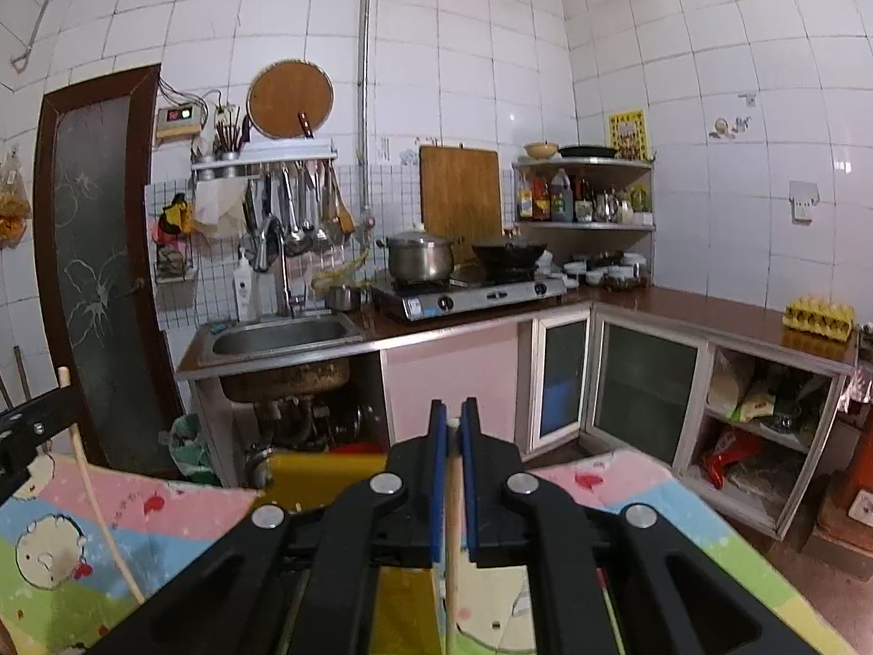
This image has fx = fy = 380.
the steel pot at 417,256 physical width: 0.24m
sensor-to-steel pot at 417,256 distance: 1.32m
